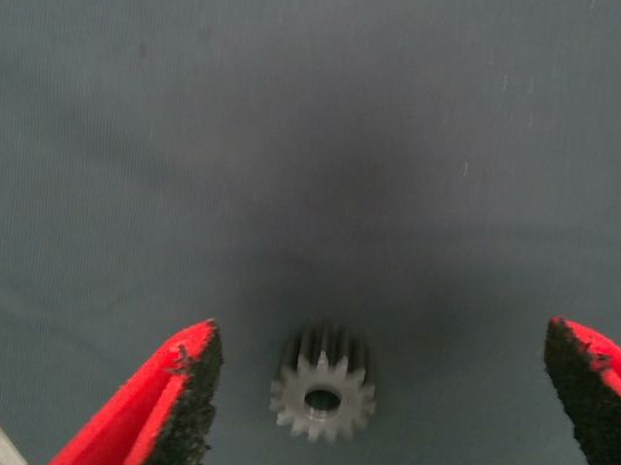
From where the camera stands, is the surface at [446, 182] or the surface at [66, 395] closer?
surface at [446, 182]

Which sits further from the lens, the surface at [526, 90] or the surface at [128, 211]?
surface at [128, 211]

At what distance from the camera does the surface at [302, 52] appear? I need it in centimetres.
15

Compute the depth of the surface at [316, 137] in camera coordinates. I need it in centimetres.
16

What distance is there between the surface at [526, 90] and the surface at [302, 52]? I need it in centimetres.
8

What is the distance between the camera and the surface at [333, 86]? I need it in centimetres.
16

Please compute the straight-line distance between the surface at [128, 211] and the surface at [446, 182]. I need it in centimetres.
12

